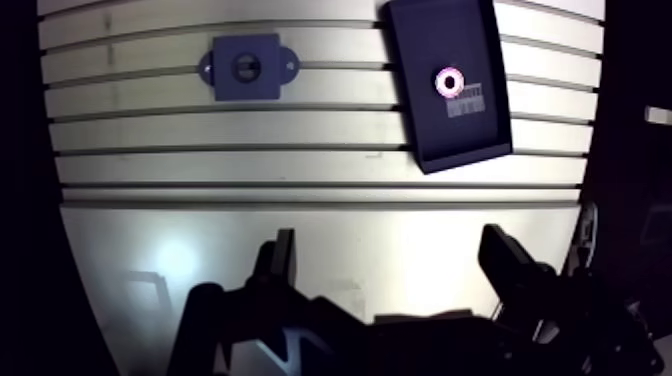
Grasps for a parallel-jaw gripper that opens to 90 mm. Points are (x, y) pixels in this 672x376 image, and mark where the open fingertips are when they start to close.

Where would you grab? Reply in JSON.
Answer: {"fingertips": [[247, 28], [249, 103]]}

